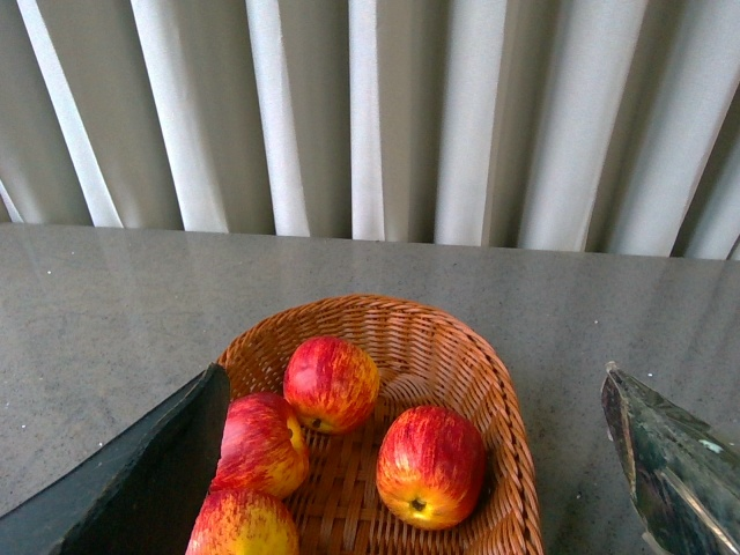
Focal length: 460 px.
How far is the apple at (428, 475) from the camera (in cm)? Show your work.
Actual span ≈ 7.4 cm
Opposite edges: (420, 527), (440, 407)
Apparent span = √((440 − 420)² + (527 − 407)²) = 122 px
Depth = focal length × actual span / apparent span = 460 × 7.4 / 122 = 27.9 cm
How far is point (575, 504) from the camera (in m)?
0.334
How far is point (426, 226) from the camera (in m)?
0.704
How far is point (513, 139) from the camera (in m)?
0.616
